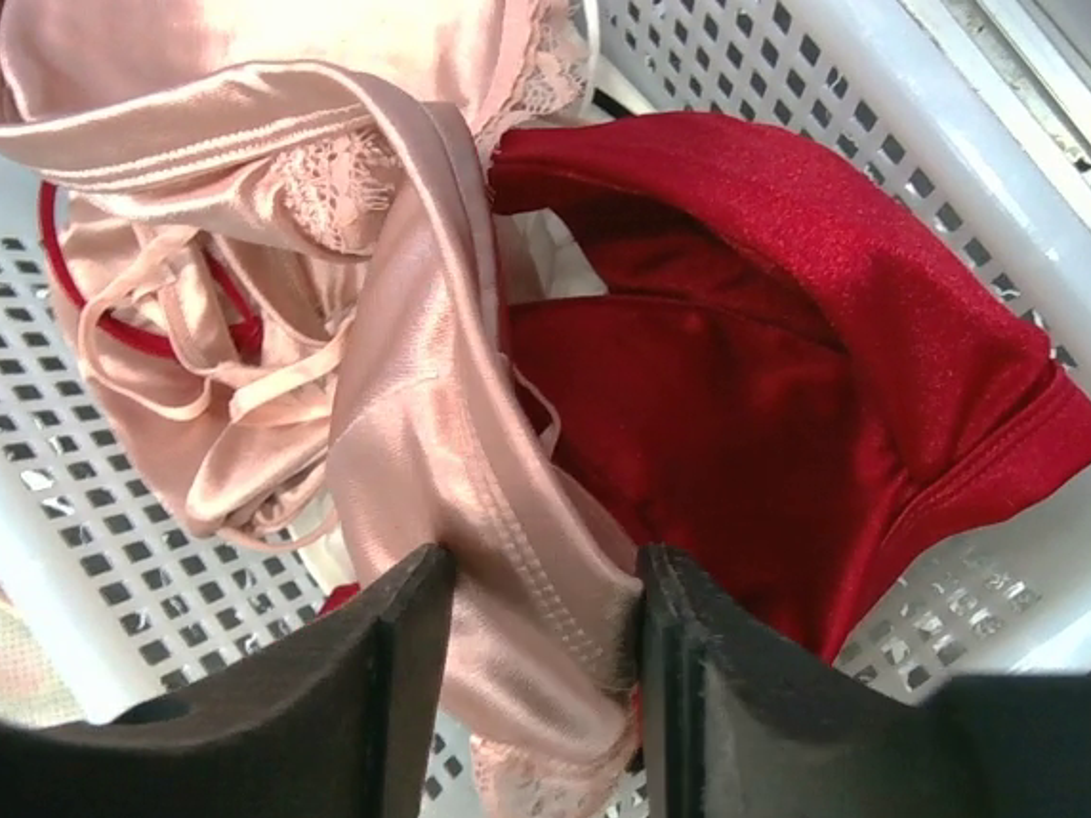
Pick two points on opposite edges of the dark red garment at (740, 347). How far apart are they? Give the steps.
True size ≈ 12.6 cm
Endpoints: (507, 138), (950, 535)
Size in the image = √((950 - 507)² + (535 - 138)²) = 595 px
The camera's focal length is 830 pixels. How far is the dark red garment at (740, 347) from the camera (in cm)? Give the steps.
Distance from the camera = focal length · true size / size in the image = 830 · 12.6 / 595 = 17.6 cm
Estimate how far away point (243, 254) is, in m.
0.240
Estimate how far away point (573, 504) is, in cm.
13.9
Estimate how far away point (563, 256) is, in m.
0.232
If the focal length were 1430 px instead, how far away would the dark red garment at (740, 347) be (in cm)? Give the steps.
Distance from the camera = focal length · true size / size in the image = 1430 · 12.6 / 595 = 30.3 cm
